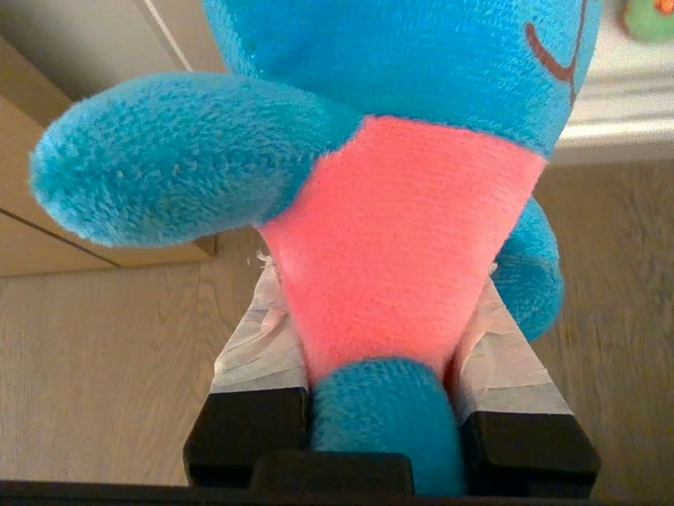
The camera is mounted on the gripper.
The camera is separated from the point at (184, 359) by 67 centimeters.
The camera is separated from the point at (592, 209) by 67 centimeters.
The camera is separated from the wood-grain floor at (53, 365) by 69 centimeters.
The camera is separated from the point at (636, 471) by 57 centimeters.
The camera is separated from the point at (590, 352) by 62 centimeters.
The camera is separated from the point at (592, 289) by 64 centimeters.
